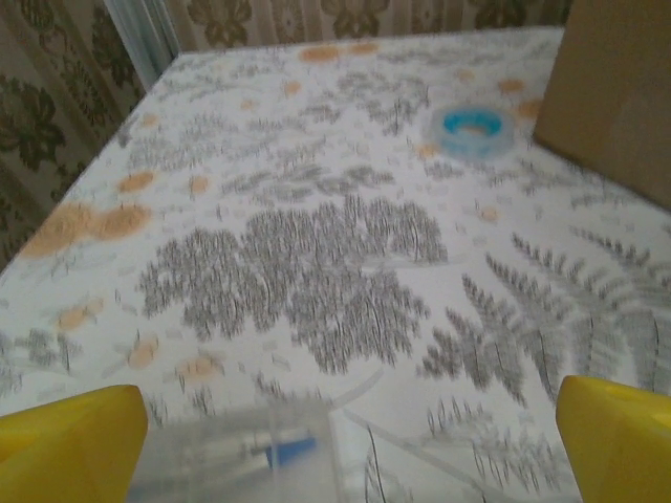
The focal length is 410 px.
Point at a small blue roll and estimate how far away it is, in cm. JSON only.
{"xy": [472, 133], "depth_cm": 25.0}
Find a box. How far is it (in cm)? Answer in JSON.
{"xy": [604, 117], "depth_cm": 20.7}
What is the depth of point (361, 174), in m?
0.251
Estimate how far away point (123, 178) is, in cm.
27.4
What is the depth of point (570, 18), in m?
0.199
